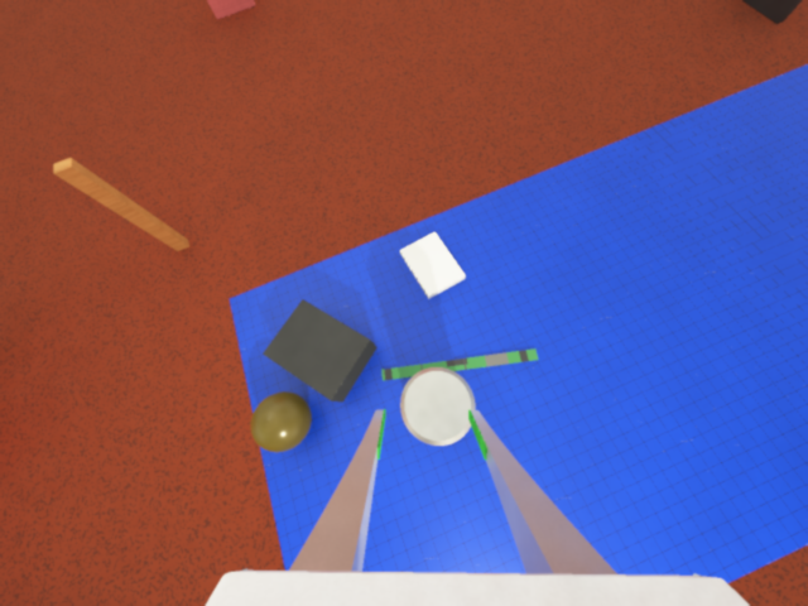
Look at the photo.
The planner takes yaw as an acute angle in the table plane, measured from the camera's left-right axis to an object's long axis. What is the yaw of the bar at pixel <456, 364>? About 7 deg.
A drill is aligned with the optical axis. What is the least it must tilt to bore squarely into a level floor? About 20 deg.
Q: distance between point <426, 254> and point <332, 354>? About 0.191 m.
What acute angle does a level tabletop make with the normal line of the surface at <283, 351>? About 90 deg.
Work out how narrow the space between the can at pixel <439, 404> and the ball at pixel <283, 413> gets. About 0.117 m.
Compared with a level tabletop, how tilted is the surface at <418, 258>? About 0 deg.
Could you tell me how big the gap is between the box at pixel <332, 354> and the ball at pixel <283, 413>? About 0.018 m.
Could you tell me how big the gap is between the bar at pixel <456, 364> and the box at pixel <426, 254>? About 0.089 m.
